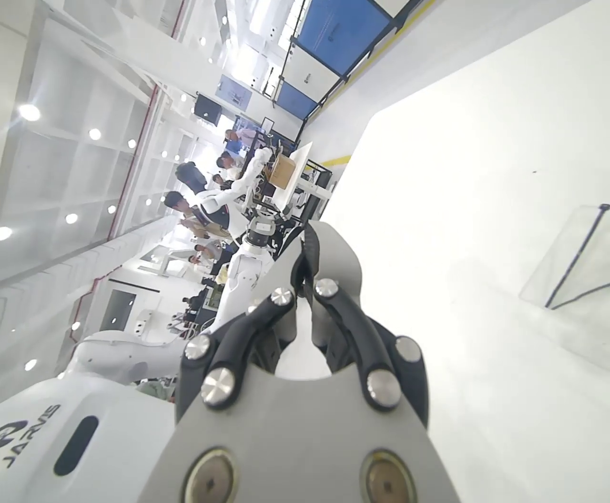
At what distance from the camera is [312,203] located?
231.4cm

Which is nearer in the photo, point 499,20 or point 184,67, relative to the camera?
point 499,20

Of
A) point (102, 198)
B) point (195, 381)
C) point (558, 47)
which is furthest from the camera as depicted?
point (102, 198)

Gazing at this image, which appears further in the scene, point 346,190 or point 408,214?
point 346,190

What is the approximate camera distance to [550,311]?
20.0 cm

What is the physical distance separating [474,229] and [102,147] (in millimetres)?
4961

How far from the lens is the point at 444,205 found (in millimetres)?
346

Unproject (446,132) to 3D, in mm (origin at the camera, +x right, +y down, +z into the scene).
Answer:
(257, -202, 401)

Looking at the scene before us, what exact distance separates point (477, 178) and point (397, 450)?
0.38 metres

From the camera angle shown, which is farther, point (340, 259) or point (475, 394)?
point (475, 394)

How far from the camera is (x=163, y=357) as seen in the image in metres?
0.54

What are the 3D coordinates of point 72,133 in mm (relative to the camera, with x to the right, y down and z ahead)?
(-3203, -1450, 2829)

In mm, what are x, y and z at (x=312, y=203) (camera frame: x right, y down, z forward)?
(49, -400, 2314)

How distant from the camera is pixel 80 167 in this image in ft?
10.37

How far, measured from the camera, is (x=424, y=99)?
1.640 ft

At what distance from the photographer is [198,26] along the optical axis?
3.78 meters

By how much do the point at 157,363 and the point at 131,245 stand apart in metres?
5.30

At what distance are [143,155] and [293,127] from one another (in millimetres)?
2978

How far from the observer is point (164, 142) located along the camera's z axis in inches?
181.29

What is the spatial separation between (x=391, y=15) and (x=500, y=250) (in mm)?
3110

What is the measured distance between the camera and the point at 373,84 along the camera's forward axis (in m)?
2.34

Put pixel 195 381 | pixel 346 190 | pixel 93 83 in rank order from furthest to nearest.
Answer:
pixel 93 83, pixel 346 190, pixel 195 381

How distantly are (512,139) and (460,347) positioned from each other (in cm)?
28.0
